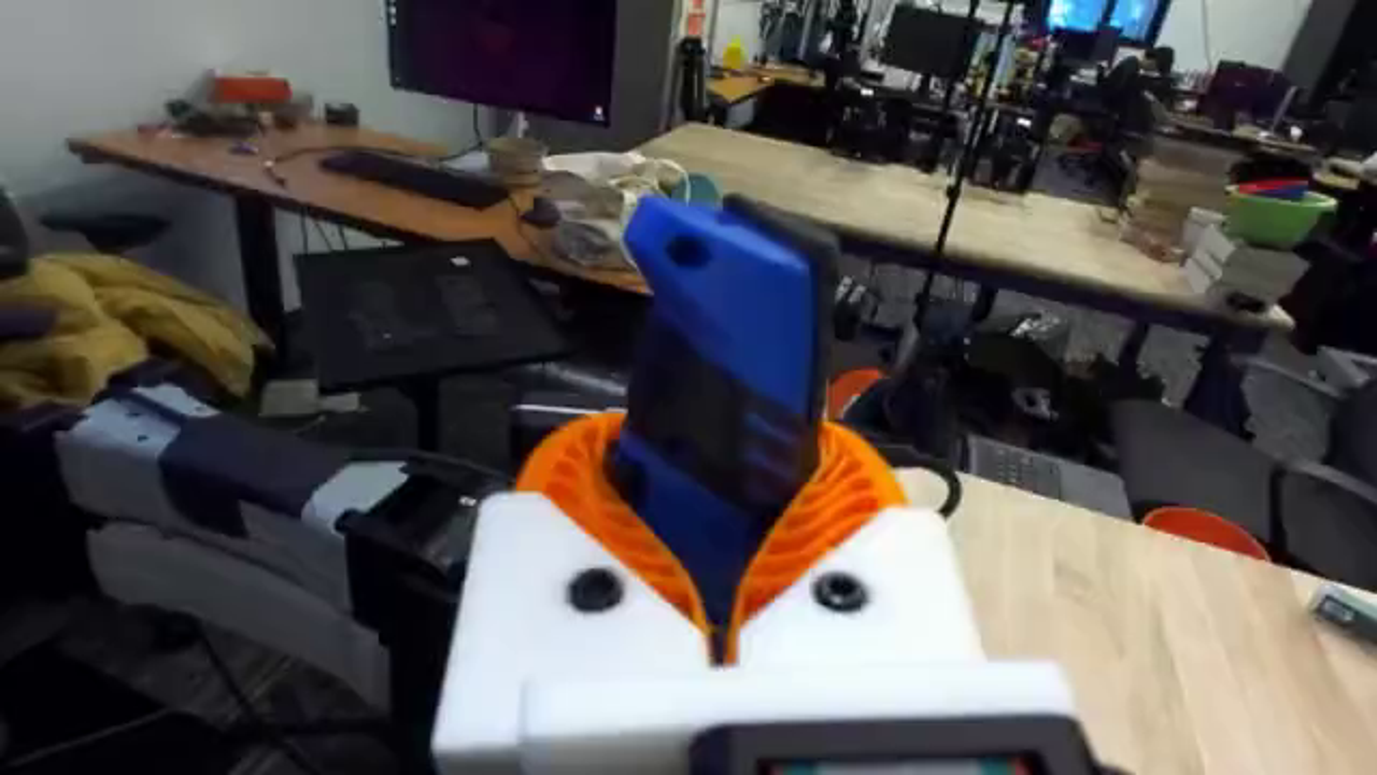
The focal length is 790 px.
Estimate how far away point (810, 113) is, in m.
3.672
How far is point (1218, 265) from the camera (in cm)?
210.0
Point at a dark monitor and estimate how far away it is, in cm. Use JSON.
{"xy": [513, 54], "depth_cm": 176.6}
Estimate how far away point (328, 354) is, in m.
0.835
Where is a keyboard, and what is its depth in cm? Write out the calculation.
Position in the image: (403, 173)
Edge pixels: (334, 154), (504, 199)
Span in pixels = sqrt((504 - 334)**2 + (199 - 154)**2) = 176 px
Physical span ~ 40.3 cm
Depth = focal length * physical span / span in pixels = 790 * 40.3 / 176 = 180.9 cm
